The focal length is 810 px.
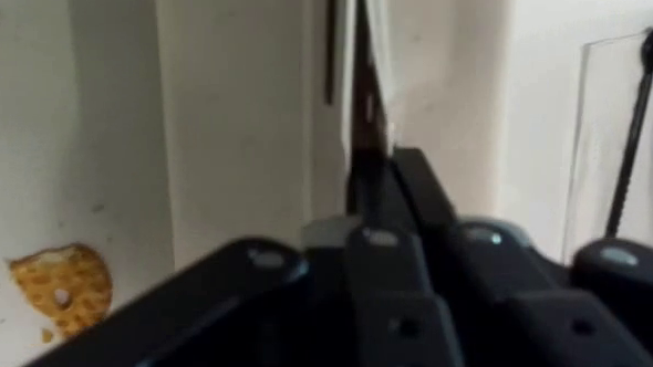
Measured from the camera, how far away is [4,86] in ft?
0.762

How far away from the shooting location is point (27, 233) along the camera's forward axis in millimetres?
250

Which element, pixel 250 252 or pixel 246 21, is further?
pixel 246 21

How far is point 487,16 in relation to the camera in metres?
0.188

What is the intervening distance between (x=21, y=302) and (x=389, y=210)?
6.32 inches

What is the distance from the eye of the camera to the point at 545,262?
0.133 meters

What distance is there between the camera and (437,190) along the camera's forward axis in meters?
0.152

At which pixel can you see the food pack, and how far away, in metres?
(235, 13), 0.195 metres

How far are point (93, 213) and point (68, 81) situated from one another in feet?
0.151

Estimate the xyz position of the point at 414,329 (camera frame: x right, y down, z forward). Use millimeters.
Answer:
(10, 17, 100)

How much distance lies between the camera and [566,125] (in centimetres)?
42.0

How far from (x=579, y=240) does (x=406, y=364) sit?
15.12 inches

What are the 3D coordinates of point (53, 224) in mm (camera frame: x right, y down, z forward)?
(-88, 14, 255)

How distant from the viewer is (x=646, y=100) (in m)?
0.457

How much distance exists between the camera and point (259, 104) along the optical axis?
20.0 cm

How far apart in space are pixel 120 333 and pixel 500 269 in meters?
0.056

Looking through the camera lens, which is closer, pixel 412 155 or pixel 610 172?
pixel 412 155

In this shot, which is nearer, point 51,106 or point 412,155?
point 412,155
